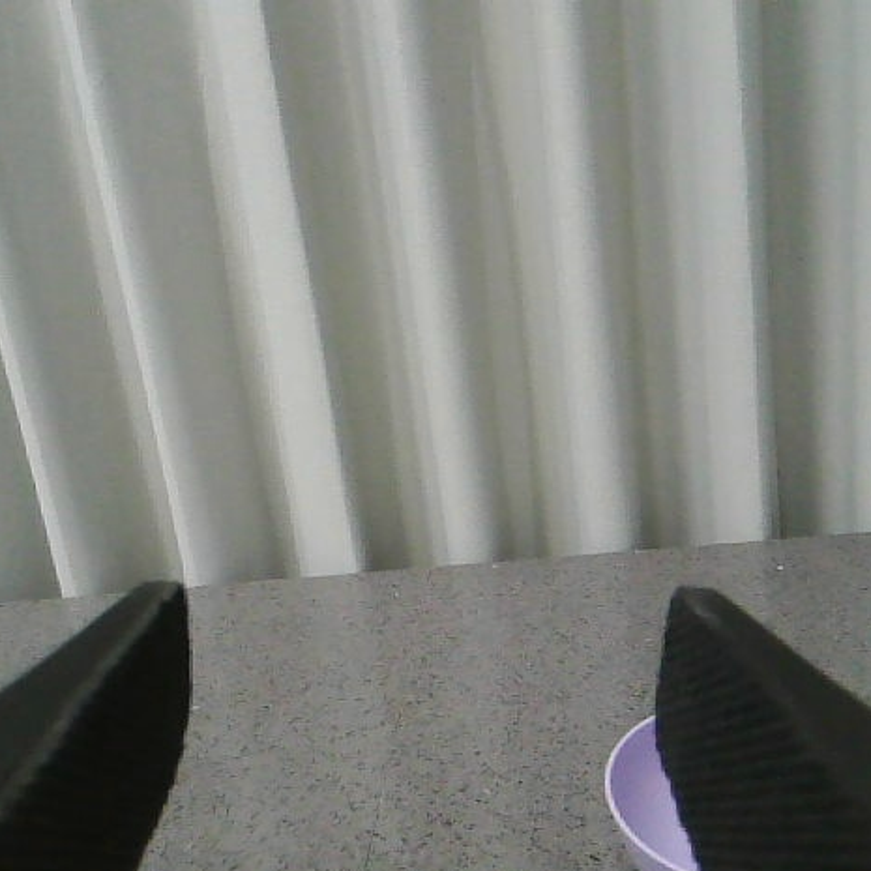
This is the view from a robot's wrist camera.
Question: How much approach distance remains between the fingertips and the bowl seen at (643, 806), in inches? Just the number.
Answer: 10.9

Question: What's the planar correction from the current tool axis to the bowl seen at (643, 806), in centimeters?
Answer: 11.1 right, 28.7 down

